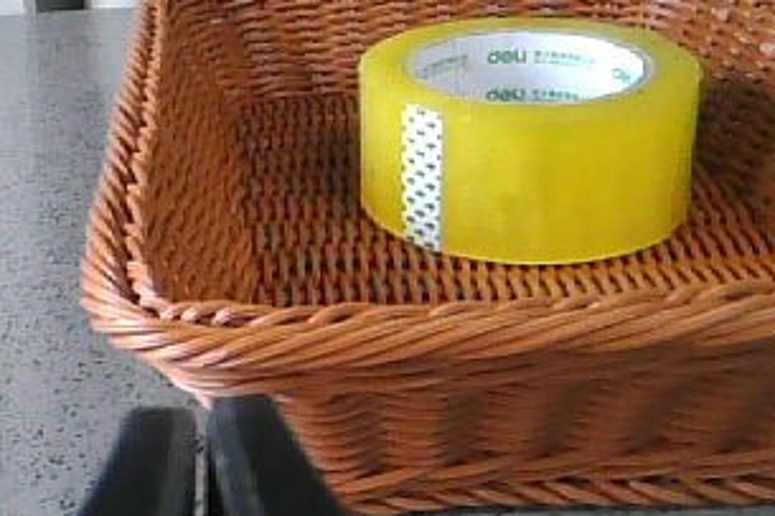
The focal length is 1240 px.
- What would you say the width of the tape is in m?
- 0.108 m
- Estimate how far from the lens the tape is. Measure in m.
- 0.383 m
